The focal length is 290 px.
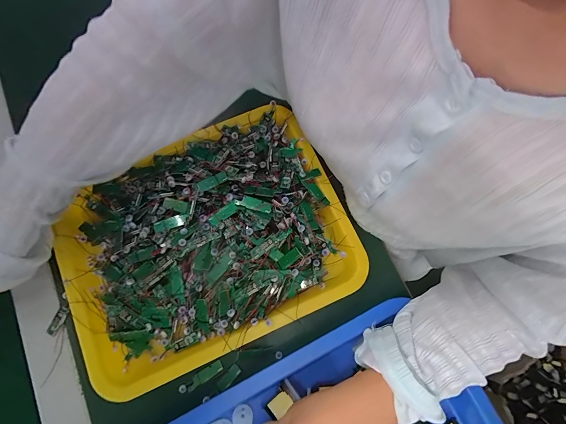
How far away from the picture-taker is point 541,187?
18.3 centimetres

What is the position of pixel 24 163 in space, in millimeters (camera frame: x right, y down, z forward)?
(-223, -42, 253)

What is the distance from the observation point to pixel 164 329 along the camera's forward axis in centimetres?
33.9

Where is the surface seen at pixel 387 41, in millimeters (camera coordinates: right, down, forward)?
(68, -111, 190)

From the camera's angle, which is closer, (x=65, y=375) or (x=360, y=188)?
(x=360, y=188)

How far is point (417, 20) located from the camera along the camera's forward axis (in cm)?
17.2

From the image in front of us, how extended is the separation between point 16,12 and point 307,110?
2.305ft

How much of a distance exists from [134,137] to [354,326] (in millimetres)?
297

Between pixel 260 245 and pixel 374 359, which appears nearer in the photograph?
pixel 374 359

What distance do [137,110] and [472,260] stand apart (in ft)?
1.165

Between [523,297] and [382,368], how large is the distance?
0.136m

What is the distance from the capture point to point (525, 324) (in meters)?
0.255

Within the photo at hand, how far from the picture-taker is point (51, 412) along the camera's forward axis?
0.321m

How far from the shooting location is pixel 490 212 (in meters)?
0.210

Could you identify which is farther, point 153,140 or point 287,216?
point 287,216

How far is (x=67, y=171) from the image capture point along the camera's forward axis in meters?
0.265

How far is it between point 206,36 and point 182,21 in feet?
0.062

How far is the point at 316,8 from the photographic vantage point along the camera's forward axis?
7.89 inches

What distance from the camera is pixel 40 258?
12.55 inches

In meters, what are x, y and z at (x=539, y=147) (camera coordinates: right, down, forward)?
(0.148, -0.037, 0.169)

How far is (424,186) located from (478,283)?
14.7cm

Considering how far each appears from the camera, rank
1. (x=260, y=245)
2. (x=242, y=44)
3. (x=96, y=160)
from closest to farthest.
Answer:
(x=242, y=44) → (x=96, y=160) → (x=260, y=245)

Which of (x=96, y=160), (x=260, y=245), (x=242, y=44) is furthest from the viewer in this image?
(x=260, y=245)
